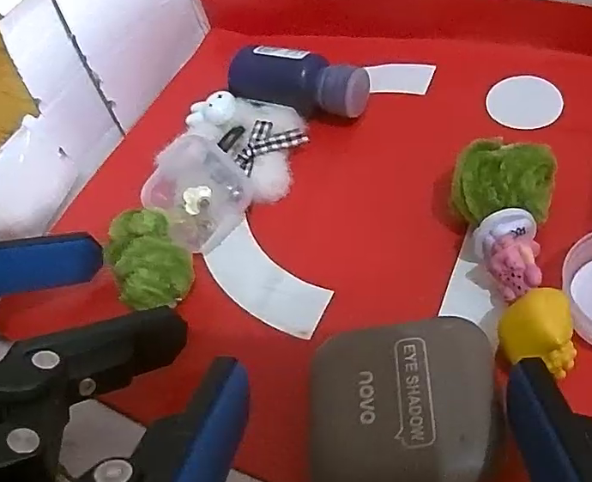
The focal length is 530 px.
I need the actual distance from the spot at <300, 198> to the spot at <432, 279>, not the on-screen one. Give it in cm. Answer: 6 cm or so.
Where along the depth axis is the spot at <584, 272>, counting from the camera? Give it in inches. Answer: Looks like 6 in.
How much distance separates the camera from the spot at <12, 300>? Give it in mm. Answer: I'd estimate 198 mm.
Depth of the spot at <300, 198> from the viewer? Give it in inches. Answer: It's 8 in away.
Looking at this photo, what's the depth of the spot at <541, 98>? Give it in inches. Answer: Close to 8 in.
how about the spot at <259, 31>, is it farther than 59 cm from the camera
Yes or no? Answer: No
